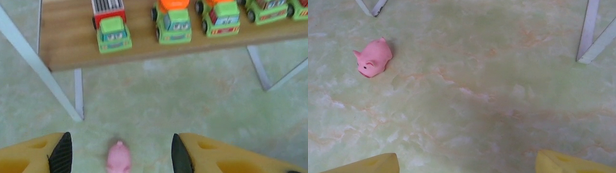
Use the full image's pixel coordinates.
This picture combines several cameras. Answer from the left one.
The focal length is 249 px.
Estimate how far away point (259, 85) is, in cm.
37.1
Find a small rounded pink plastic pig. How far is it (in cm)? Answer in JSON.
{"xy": [119, 162], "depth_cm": 30.7}
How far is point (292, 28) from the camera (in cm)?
22.9
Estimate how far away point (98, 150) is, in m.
0.34
